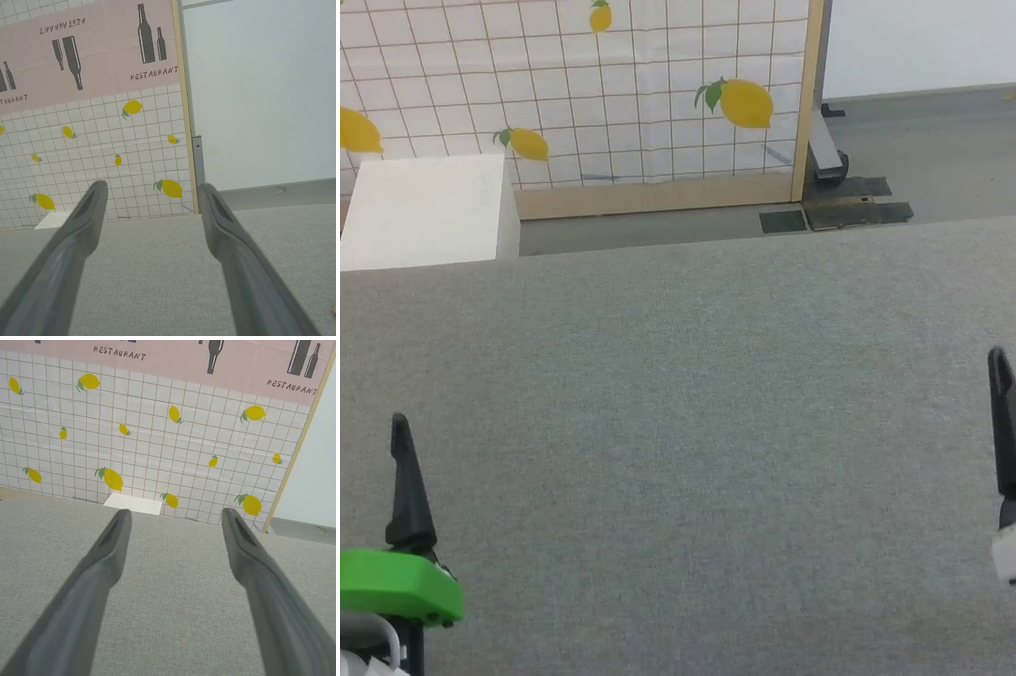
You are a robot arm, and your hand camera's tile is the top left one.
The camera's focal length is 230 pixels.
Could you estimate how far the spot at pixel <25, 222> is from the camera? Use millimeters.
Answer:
The camera is 1093 mm from the spot at pixel <25, 222>.
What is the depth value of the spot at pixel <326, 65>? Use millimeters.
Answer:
The spot at pixel <326, 65> sits about 999 mm away.
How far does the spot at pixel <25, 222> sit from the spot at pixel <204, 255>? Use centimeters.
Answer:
Best guess: 107.9 cm.
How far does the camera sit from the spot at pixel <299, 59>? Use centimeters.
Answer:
Approximately 99.4 cm.
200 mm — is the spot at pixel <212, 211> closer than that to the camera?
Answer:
yes
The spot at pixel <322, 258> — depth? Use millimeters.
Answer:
Roughly 325 mm from the viewpoint.
